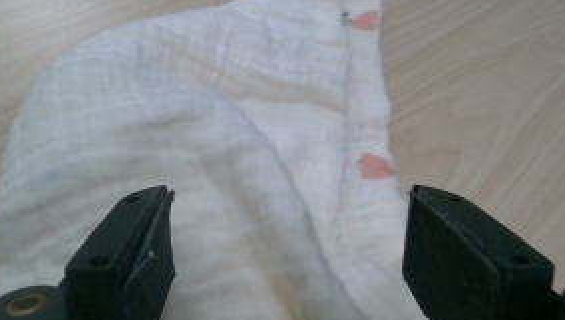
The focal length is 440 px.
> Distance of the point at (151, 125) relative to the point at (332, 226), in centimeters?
About 8.2 centimeters
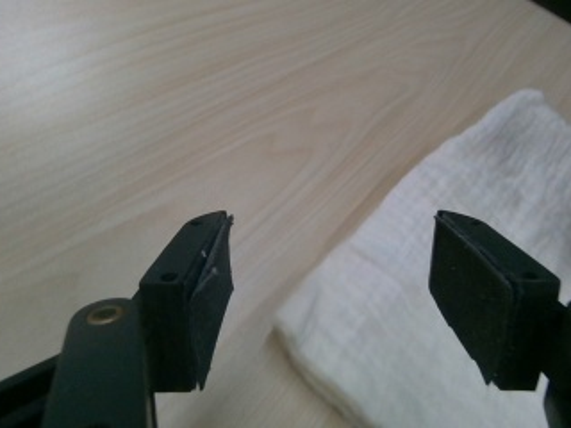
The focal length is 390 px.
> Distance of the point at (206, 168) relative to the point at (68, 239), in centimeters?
About 7.0 centimeters
